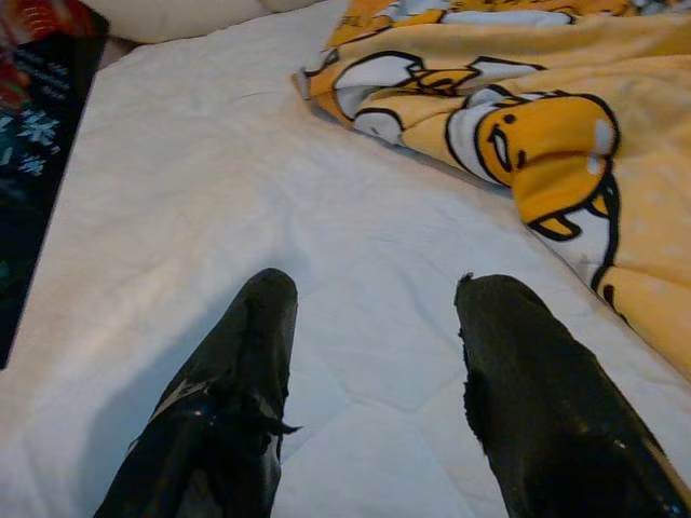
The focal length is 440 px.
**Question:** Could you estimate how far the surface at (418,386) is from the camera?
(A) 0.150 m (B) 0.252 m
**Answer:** B

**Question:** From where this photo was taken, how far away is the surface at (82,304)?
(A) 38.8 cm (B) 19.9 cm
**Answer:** A

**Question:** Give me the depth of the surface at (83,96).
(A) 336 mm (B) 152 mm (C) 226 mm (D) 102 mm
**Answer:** C

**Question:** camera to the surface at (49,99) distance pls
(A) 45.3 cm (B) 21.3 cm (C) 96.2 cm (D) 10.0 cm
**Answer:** B

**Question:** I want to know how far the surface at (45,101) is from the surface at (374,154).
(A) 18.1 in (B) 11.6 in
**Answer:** B

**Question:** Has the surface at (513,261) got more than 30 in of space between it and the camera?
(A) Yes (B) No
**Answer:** B

